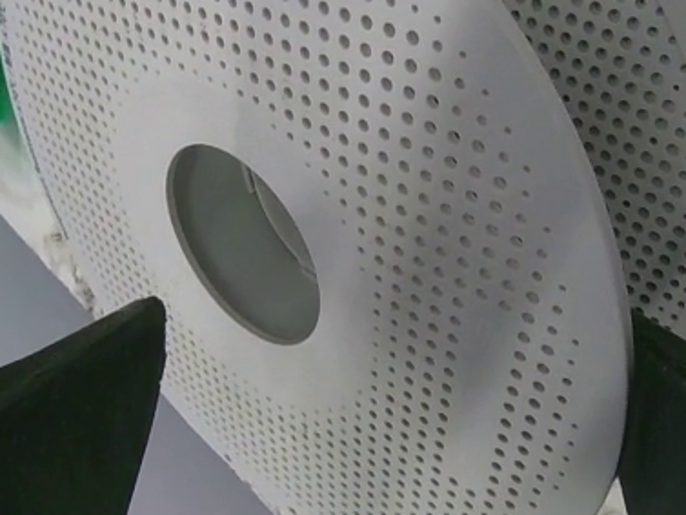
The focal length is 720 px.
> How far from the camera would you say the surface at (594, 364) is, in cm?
11.4
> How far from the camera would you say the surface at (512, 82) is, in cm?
9.9
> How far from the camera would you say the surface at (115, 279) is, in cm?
23.3
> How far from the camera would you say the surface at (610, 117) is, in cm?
15.9
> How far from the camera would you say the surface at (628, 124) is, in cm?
15.7
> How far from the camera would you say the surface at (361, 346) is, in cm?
15.7
